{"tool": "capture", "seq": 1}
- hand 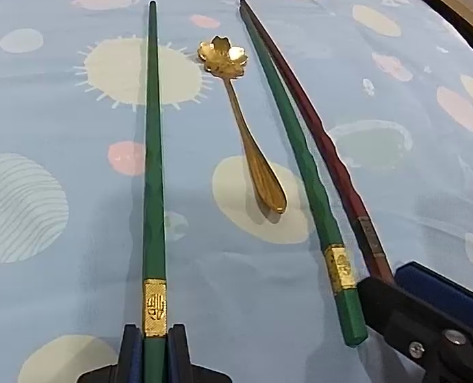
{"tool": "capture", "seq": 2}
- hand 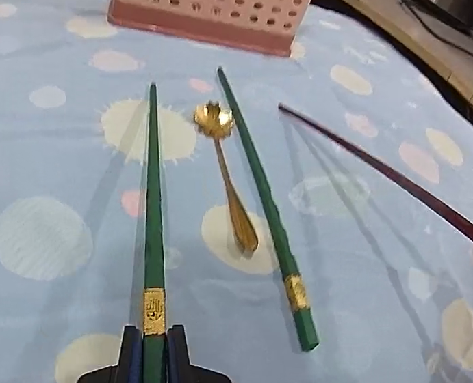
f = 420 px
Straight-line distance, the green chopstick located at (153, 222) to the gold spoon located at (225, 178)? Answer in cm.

About 6.8 centimetres

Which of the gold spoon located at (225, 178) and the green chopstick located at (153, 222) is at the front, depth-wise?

The green chopstick

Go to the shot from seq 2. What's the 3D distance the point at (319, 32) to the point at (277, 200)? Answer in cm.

About 34.0 centimetres

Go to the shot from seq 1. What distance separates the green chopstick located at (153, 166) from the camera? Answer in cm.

About 16.2 centimetres

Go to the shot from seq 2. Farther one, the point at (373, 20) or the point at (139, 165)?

The point at (373, 20)

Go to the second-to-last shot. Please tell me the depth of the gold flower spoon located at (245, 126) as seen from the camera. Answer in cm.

About 20.0 centimetres

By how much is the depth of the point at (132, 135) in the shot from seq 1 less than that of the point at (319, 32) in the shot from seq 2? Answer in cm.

33.4 centimetres

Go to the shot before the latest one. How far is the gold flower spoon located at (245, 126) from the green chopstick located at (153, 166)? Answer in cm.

About 5.7 centimetres

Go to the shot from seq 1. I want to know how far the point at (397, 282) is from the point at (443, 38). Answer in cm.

About 36.3 centimetres

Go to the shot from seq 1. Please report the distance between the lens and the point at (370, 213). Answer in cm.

About 18.8 centimetres

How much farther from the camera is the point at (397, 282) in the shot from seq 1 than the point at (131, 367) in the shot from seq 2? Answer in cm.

7.2 centimetres

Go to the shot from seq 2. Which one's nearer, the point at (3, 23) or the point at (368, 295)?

The point at (368, 295)

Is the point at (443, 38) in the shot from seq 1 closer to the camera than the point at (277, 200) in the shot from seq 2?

Nope

